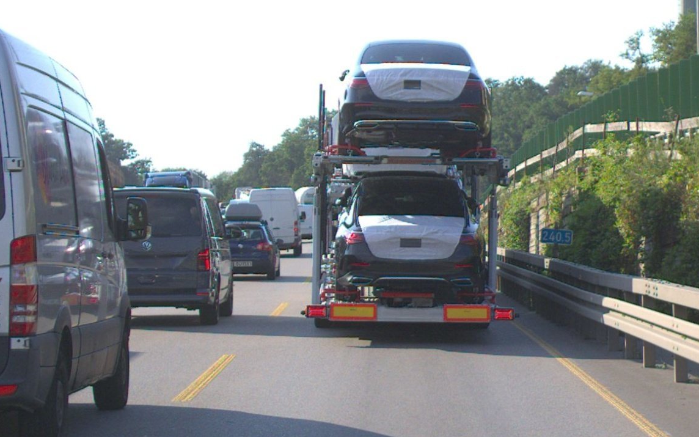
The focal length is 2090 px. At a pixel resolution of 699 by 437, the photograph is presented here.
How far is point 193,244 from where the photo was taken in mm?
29143

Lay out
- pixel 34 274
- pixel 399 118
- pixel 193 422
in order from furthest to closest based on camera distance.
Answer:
pixel 399 118 > pixel 193 422 > pixel 34 274

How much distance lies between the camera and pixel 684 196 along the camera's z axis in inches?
1144

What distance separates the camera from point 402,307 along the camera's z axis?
82.0 feet

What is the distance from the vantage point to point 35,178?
1184cm

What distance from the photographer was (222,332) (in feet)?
91.4

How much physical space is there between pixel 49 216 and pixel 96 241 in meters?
1.89

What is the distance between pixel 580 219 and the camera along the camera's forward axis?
42662mm

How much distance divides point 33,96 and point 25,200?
2.55 feet

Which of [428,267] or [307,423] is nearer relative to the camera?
[307,423]

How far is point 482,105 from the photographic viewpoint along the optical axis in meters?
24.8

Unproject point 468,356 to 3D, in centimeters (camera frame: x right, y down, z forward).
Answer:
(134, 155, 2368)

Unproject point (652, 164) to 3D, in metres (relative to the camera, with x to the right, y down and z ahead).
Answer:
(4.91, -0.87, 33.88)

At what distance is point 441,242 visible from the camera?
24.7 m

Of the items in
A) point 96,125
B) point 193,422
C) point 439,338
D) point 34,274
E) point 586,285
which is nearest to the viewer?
point 34,274

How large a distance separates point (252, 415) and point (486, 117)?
9.19 metres

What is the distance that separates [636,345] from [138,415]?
965 cm

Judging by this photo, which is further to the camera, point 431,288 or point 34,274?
point 431,288

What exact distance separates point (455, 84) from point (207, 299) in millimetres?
6024

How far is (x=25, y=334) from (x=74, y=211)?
1.92 m

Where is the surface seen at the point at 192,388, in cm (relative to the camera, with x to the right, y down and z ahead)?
(-142, 153, 1906)

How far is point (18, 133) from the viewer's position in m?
11.5
